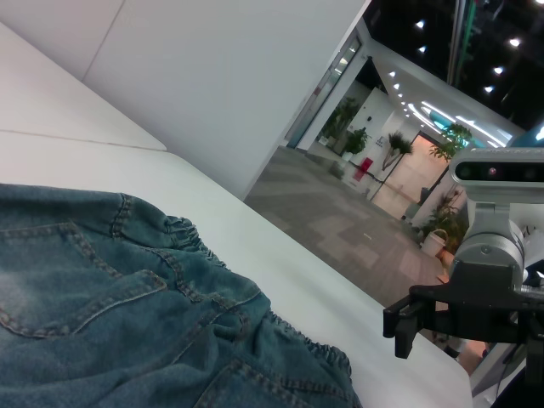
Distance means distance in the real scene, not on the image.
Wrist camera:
Query: Length of the straight line joining the point at (447, 110) and the point at (153, 264)?
Result: About 525.0 centimeters.
Query: Tell me whether the point at (447, 110) is closer to the camera than the point at (98, 59). Yes or no?
Result: No.
Query: What's the camera's distance to the point at (394, 393)?
Result: About 51.5 centimeters.
Query: Check whether the distance from the camera to the point at (306, 29) is below 50 centimeters. Yes or no?
Result: No.
Query: Is the camera closer to the point at (485, 65) than to the point at (156, 97)? Yes or no?
Result: No.
